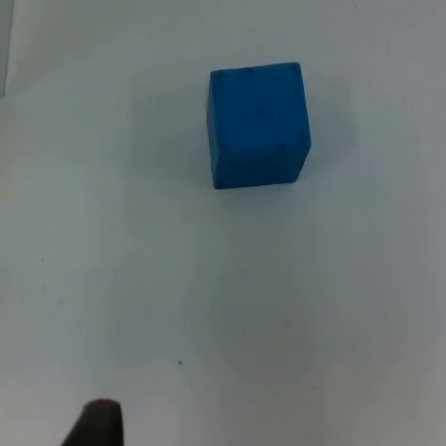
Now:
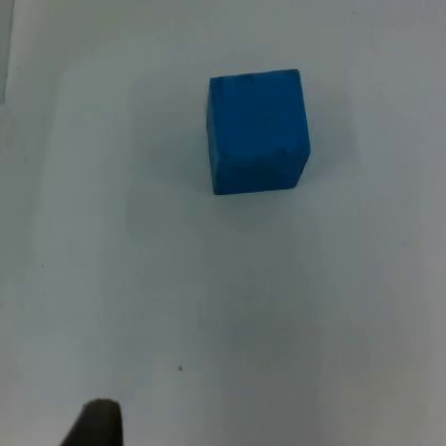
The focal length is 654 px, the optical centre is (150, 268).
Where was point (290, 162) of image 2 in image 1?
[291, 155]
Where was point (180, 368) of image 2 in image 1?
[181, 363]
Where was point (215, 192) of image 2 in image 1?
[216, 186]
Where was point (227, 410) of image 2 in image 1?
[228, 405]
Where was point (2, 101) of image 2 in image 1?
[2, 96]
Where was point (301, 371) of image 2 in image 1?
[302, 365]
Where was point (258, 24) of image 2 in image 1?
[258, 18]
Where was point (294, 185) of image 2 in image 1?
[295, 179]
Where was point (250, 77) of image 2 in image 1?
[250, 70]
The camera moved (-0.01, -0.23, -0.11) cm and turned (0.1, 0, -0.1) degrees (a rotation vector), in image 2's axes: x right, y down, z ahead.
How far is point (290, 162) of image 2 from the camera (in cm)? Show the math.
Same point in image 1: (291, 155)
Lens distortion: small
Without the rotation = (291, 155) rotated by (-0.1, 0, 0.1) degrees = (291, 156)
Parallax in y = 156 - 162 = -6 px, too small to triangulate
Estimated depth ≈ 35.4 cm
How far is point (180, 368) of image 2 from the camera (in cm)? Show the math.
Same point in image 1: (181, 363)
Lens distortion: small
Without the rotation = (181, 363) rotated by (-0.1, 0, 0.1) degrees = (181, 364)
Parallax in y = 364 - 368 = -4 px, too small to triangulate
Estimated depth ≈ 36.3 cm
